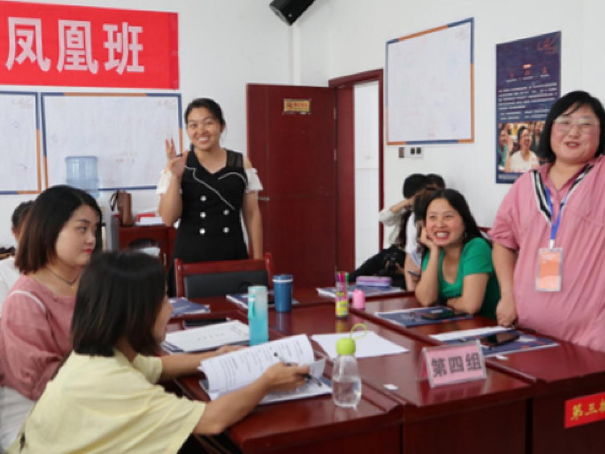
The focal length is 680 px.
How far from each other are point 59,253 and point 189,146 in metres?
3.74

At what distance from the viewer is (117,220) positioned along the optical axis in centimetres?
529

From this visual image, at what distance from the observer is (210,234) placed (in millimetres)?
3289

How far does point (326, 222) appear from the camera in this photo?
19.3ft

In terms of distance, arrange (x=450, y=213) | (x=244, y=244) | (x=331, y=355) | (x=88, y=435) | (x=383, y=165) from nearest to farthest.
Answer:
(x=88, y=435), (x=331, y=355), (x=450, y=213), (x=244, y=244), (x=383, y=165)

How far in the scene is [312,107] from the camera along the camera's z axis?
5.69m

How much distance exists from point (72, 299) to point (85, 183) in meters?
3.65

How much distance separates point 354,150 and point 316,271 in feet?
3.72

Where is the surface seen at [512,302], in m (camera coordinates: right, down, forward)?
(0.71, 0.26, 2.29)

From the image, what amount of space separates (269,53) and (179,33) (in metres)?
0.80

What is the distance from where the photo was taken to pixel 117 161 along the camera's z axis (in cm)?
552

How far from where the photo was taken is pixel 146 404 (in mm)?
1450

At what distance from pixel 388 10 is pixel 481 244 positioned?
113 inches

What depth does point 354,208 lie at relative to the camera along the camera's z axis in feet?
19.7

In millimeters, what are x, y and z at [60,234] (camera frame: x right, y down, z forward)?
(-681, 22, 1940)

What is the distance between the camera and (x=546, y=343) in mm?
2013

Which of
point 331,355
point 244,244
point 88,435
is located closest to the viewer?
point 88,435

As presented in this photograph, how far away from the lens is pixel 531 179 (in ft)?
7.47

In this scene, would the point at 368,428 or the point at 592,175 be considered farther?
the point at 592,175

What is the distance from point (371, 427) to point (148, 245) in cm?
403

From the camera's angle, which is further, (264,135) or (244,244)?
(264,135)

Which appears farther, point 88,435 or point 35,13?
point 35,13

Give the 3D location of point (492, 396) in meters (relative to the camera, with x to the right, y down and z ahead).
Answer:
(0.45, 0.40, 1.60)
